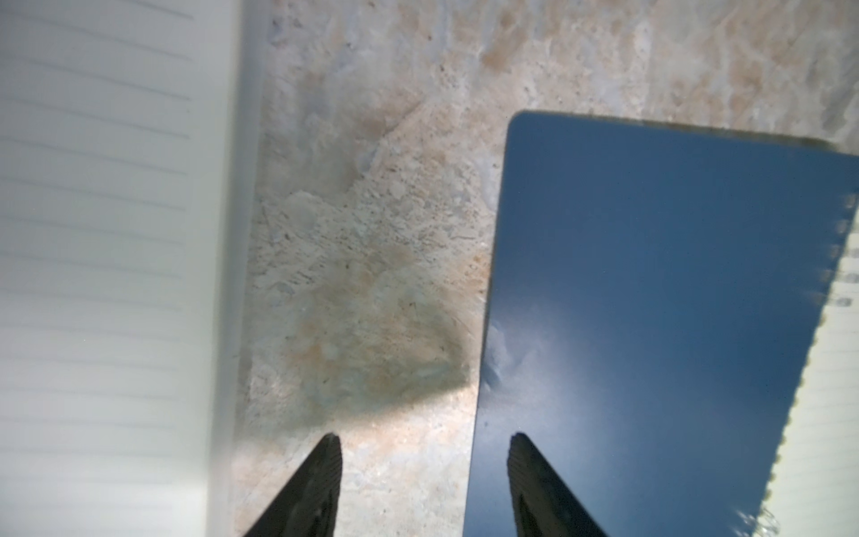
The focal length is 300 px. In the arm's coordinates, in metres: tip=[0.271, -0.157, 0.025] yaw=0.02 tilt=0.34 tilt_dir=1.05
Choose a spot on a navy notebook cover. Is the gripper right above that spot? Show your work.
Navy notebook cover: pixel (669, 239)
Where the gripper would land: (416, 407)
Offset right in the picture ≈ 0.099 m
Offset up in the picture ≈ 0.057 m
Picture right, in the arm's axes = (cos(yaw), sin(yaw)) = (cos(0.02), sin(0.02)) = (1.000, 0.020)
Picture up, in the arm's axes = (-sin(yaw), cos(yaw)) = (-0.020, 1.000)
Move = offset right × picture right + offset up × picture up = 0.099 × (1.000, 0.020) + 0.057 × (-0.020, 1.000) = (0.098, 0.059) m
Target = tip + move = (0.271, -0.157) + (0.098, 0.059) = (0.369, -0.098) m
Distance to move = √(0.098² + 0.059²) = 0.114 m
Lined up (within 0.02 m)? 0.114 ≥ 0.02, so no
